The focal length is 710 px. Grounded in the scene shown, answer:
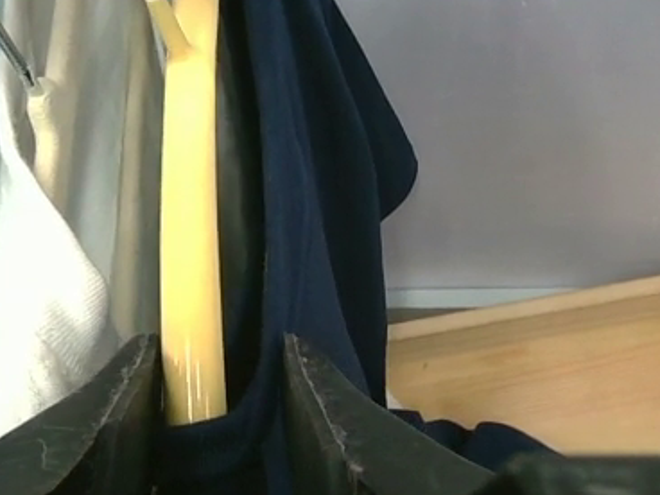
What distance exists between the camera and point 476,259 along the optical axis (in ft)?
2.140

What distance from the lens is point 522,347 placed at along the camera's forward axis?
0.632m

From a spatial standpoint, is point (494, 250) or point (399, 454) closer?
point (399, 454)

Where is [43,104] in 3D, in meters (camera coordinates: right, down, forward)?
(-0.069, -0.034, 0.162)

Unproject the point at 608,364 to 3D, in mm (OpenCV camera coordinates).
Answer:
(229, 98, 618)

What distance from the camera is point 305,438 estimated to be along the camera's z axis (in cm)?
9.0

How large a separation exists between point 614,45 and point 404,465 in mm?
439

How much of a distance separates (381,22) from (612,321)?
1.111 ft

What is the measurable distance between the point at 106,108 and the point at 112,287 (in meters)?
0.054

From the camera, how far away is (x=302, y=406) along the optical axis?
105 millimetres

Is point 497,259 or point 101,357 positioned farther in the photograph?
point 497,259

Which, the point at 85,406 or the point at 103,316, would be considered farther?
the point at 103,316

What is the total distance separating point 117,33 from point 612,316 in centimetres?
53.3

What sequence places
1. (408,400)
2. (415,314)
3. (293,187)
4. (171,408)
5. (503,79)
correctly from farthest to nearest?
(415,314) → (408,400) → (503,79) → (293,187) → (171,408)

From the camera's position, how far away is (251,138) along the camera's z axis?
0.612ft

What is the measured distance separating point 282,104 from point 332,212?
0.058 m

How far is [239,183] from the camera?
0.176m

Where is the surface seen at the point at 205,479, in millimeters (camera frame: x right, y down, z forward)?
(-23, 42, 125)

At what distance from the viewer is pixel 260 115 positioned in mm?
186

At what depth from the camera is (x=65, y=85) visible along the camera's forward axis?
171 millimetres

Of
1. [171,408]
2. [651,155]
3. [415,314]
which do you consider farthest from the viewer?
[415,314]

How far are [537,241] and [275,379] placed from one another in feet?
1.718

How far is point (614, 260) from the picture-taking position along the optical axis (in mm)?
646
